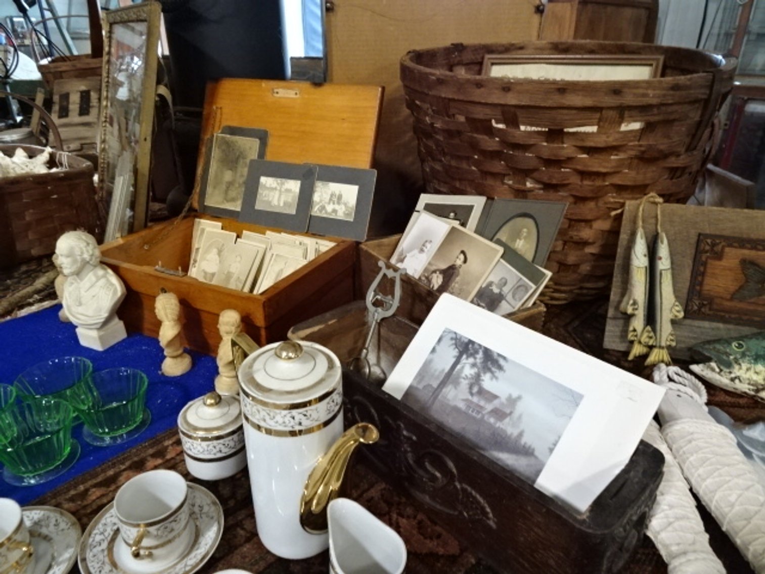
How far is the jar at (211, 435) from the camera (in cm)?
61.0
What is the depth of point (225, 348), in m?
0.710
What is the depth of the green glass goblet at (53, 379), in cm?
68.6
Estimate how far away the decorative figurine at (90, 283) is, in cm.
80.3
